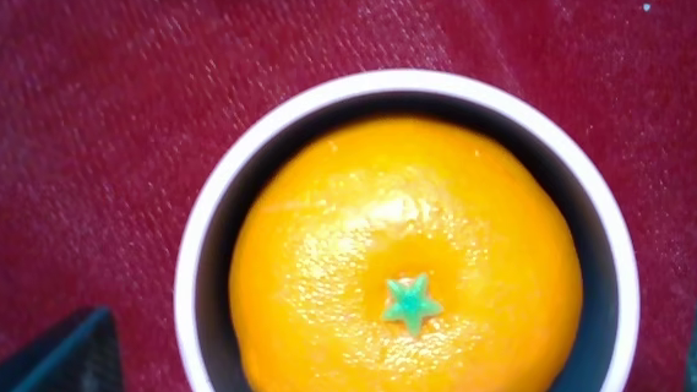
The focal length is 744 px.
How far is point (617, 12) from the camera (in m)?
0.19
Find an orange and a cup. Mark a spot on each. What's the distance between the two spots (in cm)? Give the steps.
Orange: at (401, 286), depth ≈ 13.5 cm
Cup: at (201, 236), depth ≈ 14.4 cm
Offset in the image plane ≈ 3.9 cm
Depth offset = 14.4 − 13.5 = 0.9 cm
Straight-line distance = √(offset in the image plane² + depth offset²) = √(3.9² + 0.9²) = 4.0 cm
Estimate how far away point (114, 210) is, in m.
0.20
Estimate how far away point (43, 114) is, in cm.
20.0
